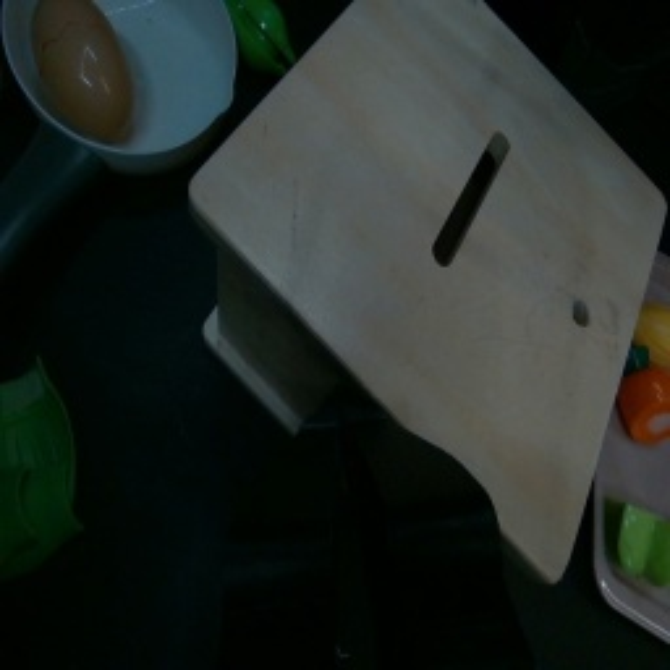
Determine whether point column 239, row 598 is located at a distance greater than 1.2 inches from the camera. Return a boolean.
Answer: True
distance point column 239, row 598 and point column 252, row 603
Answer: About 0.1 inches
What's the z-distance of point column 283, row 548 from the camera?
Answer: About 2.8 inches
I'd like to know the distance between point column 430, row 535 and point column 320, row 566.
Answer: About 0.8 inches
Work out how far point column 430, row 535 is from the camera's viewpoint.
Answer: About 2.8 inches
Compute the depth of point column 320, row 566 in camera coordinates.
Answer: About 2.8 inches
